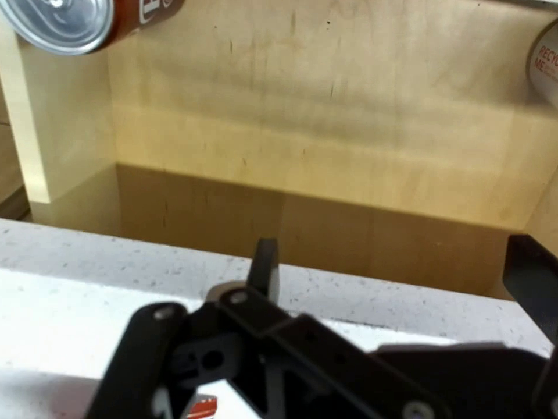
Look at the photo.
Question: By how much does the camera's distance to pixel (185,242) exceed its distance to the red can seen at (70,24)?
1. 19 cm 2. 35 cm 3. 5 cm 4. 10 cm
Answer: 1.

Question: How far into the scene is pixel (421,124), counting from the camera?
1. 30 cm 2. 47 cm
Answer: 1.

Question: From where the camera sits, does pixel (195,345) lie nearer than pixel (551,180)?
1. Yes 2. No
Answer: 1.

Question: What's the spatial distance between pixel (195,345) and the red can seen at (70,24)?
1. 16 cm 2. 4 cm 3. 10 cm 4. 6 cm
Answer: 1.

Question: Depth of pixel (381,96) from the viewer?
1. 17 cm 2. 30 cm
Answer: 2.

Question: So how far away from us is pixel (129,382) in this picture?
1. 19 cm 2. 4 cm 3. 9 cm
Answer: 3.

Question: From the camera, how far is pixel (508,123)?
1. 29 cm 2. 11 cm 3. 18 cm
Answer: 1.

